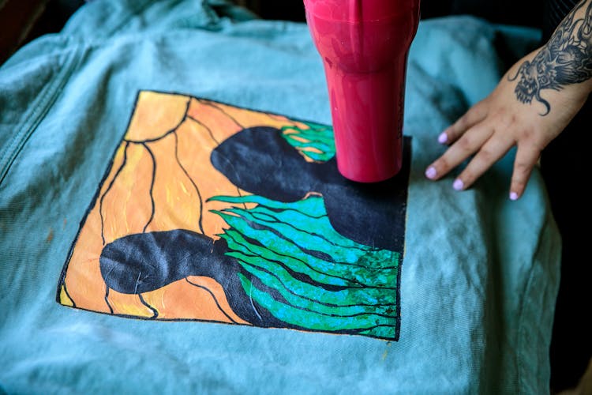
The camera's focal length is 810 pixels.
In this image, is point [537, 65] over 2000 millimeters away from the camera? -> No
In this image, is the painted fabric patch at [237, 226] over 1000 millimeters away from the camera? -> No
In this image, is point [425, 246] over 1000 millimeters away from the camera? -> No
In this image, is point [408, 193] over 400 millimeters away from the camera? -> Yes
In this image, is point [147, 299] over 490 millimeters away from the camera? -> Yes
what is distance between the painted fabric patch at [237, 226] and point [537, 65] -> Approximately 13.7 inches.
